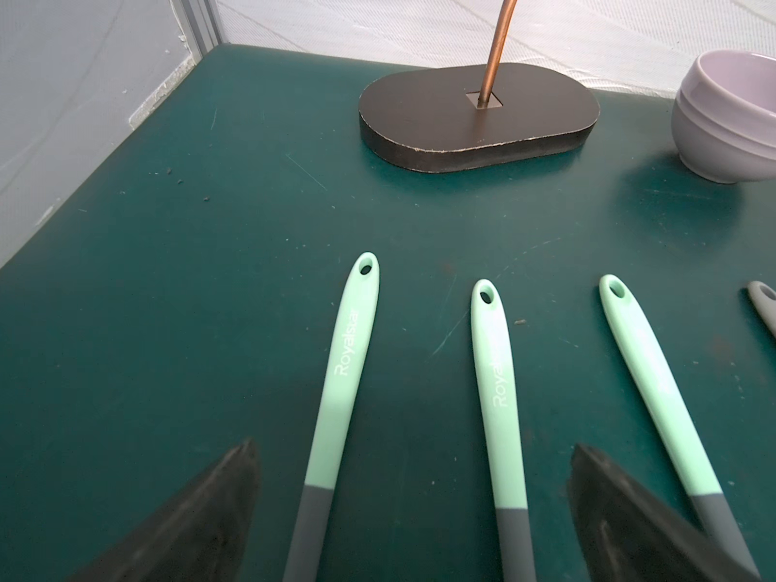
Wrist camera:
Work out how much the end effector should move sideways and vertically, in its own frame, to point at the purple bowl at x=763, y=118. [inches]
Move the gripper 8.9 inches to the right and 3.2 inches up.
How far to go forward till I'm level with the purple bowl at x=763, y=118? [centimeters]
Still 17.1 centimeters.
